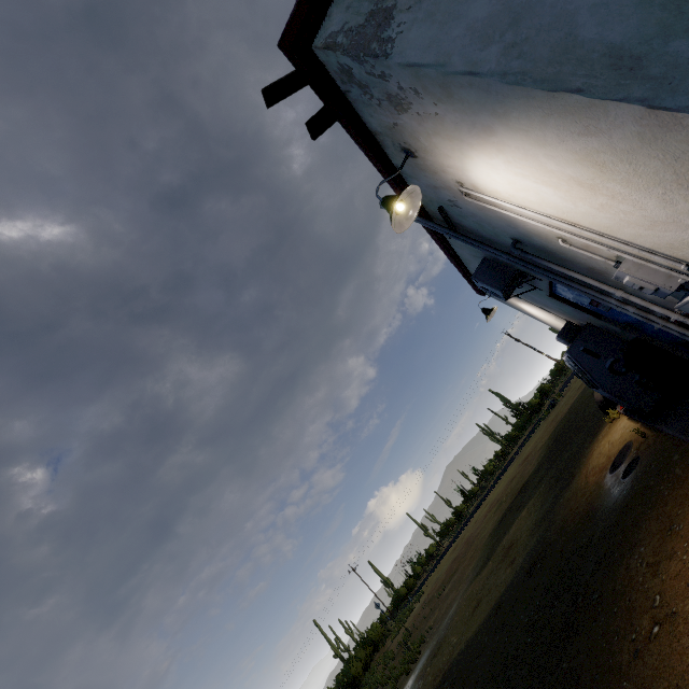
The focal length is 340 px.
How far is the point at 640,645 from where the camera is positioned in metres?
2.74

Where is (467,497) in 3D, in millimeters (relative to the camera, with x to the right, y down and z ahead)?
(25807, 32118, 72125)

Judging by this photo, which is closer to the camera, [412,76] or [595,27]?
[595,27]

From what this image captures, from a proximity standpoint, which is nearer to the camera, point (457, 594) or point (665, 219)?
point (665, 219)

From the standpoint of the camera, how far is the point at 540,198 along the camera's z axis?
283cm

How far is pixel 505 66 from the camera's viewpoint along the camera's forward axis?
183cm

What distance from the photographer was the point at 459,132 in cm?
256

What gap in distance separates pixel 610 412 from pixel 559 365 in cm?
3709

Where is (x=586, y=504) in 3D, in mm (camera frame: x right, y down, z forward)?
(4409, 2917, 6285)

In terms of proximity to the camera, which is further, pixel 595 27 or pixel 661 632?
pixel 661 632

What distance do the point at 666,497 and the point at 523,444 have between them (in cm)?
3043

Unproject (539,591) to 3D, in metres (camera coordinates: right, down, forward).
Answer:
(3.25, 4.11, 5.73)

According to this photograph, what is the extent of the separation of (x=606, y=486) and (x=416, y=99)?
660 centimetres

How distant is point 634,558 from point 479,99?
4.51 meters

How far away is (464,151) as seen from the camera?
2777 millimetres

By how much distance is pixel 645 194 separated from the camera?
2.08m

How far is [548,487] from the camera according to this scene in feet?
35.1

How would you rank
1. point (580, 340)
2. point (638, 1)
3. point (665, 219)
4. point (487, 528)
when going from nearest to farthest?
point (638, 1) < point (665, 219) < point (580, 340) < point (487, 528)

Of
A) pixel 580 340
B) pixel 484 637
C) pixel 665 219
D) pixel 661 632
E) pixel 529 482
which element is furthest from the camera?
pixel 529 482

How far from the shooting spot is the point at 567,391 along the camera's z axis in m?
25.6

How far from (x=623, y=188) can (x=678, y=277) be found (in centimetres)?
125

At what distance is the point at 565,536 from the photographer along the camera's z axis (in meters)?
6.28

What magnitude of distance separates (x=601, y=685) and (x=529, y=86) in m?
4.55
